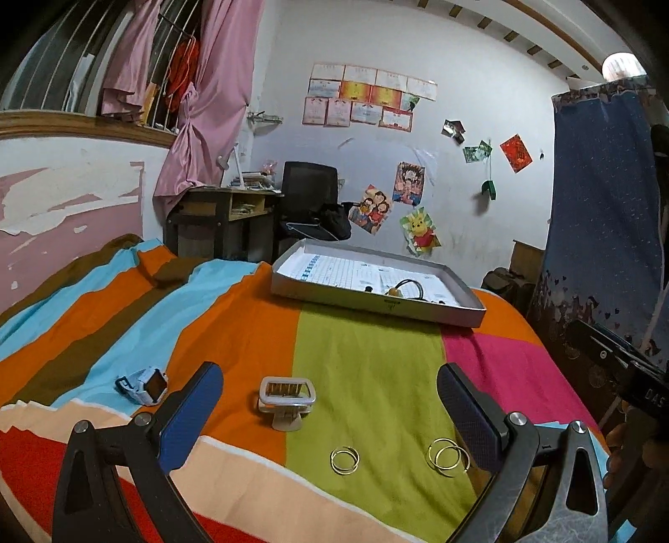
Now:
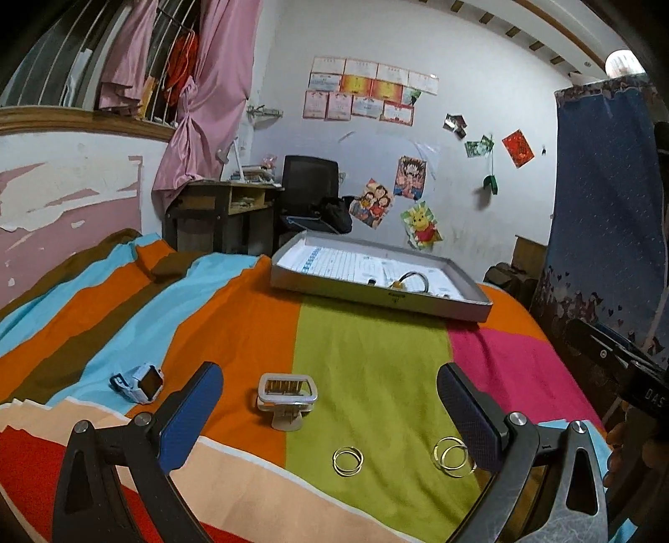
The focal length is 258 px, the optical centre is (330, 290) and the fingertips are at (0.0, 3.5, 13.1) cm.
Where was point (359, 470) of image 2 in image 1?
[355, 468]
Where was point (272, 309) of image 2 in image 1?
[272, 314]
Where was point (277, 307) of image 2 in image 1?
[278, 312]
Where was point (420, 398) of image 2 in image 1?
[414, 400]
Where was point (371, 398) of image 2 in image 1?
[369, 399]
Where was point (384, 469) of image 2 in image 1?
[380, 468]
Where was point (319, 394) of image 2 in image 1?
[317, 396]
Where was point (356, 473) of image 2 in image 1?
[353, 472]
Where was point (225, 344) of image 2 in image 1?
[227, 349]
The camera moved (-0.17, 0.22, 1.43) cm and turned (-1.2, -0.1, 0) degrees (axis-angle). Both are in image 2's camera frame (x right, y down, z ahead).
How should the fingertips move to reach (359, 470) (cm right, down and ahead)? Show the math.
Match in image 1: (355, 468)
Lens distortion: too large to triangulate
Depth ≈ 21.5 cm
Right of the camera ≈ 2.9 cm
Down from the camera ≈ 18.3 cm
Offset = (right, down, depth) - fingertips = (2.9, 18.3, 21.5) - (0.0, 3.5, 13.1) = (2.9, 14.8, 8.4) cm
Between the fingers? no
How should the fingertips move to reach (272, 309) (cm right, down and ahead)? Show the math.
Match in image 1: (272, 314)
Lens distortion: small
With the camera's turn undone = (272, 314) rotated by (1.2, 0.1, 0) degrees = (273, 309)
Disparity in x = 273 - 272 = 1 px, too small to triangulate
Depth ≈ 35.1 cm
Right of the camera ≈ -8.1 cm
Down from the camera ≈ 2.6 cm
Offset = (right, down, depth) - fingertips = (-8.1, 2.6, 35.1) - (0.0, 3.5, 13.1) = (-8.1, -0.9, 22.0) cm
Between the fingers? no
